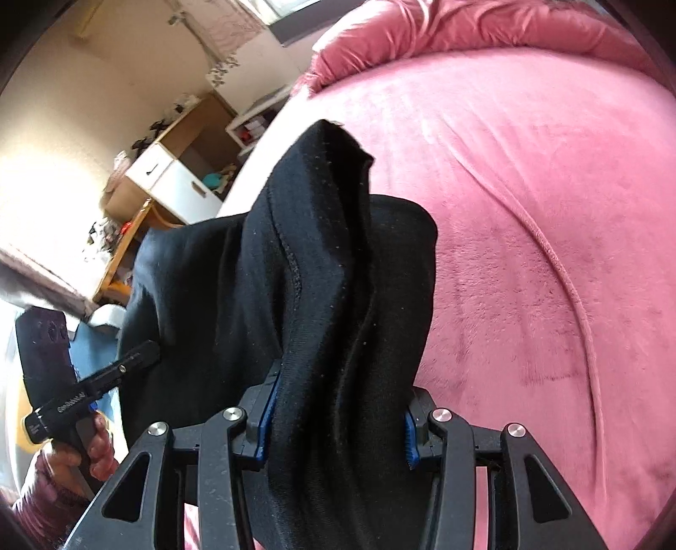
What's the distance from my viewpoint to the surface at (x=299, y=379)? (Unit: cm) 8.9 centimeters.
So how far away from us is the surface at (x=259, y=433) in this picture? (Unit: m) 0.072 meters.
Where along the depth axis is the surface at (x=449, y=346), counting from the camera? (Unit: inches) 7.0 inches.
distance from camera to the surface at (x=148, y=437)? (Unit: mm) 58 millimeters.
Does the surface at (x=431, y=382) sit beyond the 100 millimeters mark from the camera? Yes.
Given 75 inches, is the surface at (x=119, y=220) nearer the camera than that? Yes.
